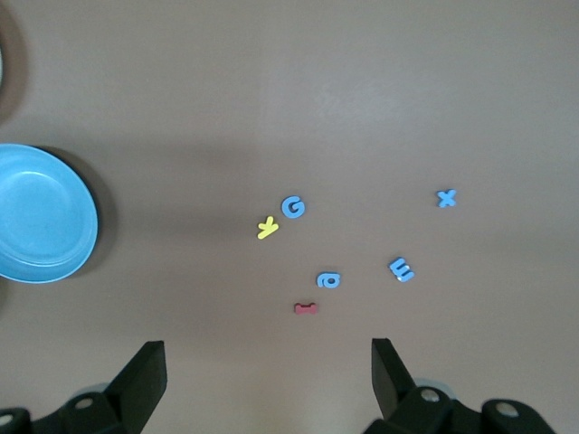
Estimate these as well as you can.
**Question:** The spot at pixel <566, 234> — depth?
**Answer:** 52.3 cm

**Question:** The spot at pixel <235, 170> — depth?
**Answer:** 49.2 cm

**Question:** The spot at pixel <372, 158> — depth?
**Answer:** 49.1 cm

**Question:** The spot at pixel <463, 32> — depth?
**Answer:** 45.0 cm

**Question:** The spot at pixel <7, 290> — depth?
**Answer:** 53.4 cm

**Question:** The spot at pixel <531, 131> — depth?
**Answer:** 48.4 cm

